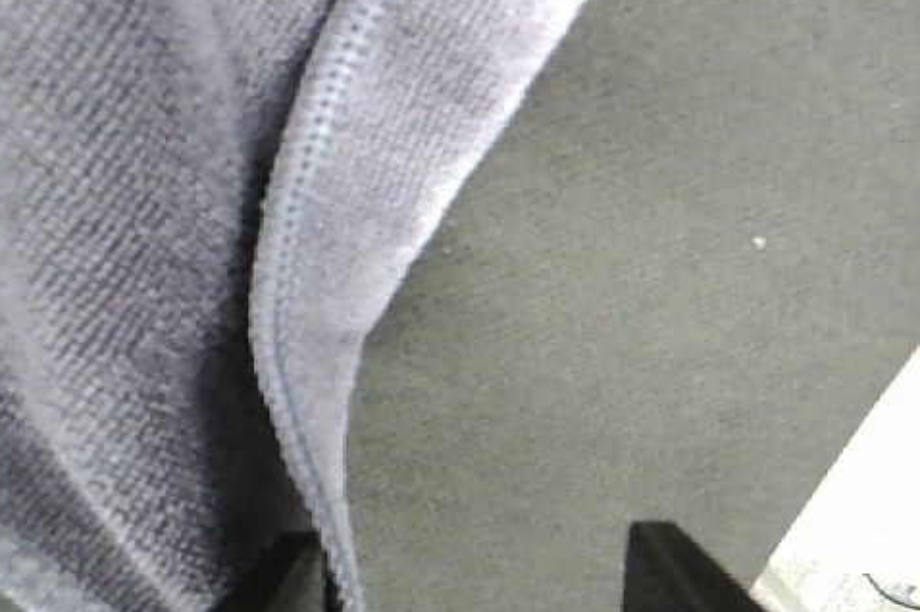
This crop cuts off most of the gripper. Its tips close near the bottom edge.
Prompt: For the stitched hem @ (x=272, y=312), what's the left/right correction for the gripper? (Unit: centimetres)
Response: left: 2.6

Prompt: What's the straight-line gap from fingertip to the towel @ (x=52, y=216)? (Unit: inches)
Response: 2.7

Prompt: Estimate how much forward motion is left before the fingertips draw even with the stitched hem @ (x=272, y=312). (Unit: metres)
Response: 0.021

